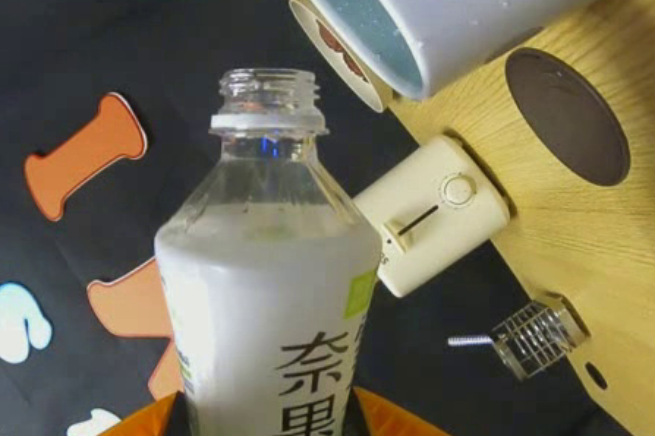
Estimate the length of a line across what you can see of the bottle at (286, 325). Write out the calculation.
Actual span ≈ 4.5 cm
Edge pixels: (172, 325), (364, 325)
Span in the image = 364 − 172 = 192 px
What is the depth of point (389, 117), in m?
0.720
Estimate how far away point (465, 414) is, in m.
0.695
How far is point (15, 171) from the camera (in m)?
0.966
